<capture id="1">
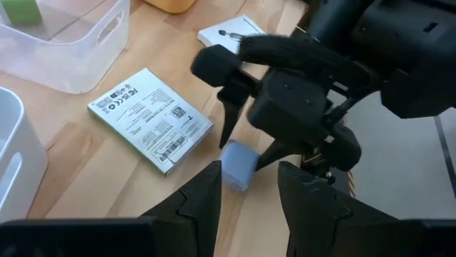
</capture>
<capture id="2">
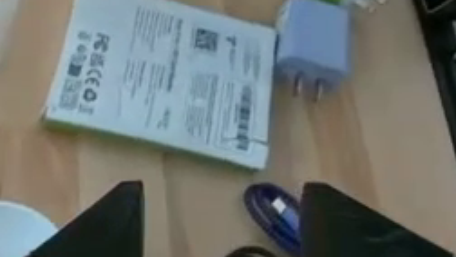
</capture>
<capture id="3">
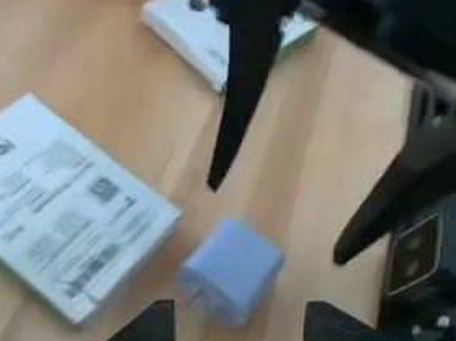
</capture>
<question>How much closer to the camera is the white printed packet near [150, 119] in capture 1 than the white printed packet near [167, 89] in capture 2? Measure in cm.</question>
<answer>4.8</answer>
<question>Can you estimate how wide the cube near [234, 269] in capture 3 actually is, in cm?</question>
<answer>4.4</answer>
